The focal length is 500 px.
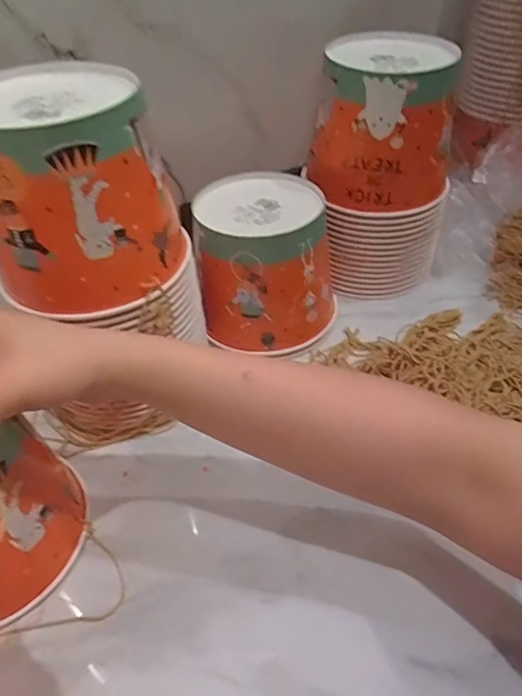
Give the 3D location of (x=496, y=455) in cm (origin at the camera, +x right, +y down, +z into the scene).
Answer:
(13.7, 6.2, 29.0)

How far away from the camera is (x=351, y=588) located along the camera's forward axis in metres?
0.370

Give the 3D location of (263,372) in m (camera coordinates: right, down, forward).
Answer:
(0.001, 0.015, 0.311)

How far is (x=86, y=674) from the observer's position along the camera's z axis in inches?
13.25

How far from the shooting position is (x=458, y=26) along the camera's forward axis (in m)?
0.639

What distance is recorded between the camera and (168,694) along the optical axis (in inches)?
12.94

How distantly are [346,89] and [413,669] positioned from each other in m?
0.481

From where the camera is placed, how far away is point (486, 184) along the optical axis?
615 mm

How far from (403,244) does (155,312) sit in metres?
0.303

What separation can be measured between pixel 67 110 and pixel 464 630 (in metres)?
0.452

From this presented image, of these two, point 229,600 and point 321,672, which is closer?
point 321,672

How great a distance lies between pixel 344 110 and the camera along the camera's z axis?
48.6 cm

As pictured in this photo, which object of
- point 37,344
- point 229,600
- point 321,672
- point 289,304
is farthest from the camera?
point 289,304

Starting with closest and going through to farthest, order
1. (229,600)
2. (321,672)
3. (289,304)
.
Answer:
(321,672)
(229,600)
(289,304)

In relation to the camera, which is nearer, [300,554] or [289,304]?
[300,554]

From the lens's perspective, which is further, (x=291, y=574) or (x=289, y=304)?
(x=289, y=304)

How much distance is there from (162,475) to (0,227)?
0.790 ft

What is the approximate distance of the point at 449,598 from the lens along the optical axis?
37.0cm

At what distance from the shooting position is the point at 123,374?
0.999ft

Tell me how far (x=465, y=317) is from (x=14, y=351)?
18.65 inches

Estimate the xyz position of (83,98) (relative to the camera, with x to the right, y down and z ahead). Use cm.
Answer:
(-12.8, -18.0, 36.8)

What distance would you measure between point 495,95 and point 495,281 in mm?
237

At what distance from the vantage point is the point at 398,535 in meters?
0.394
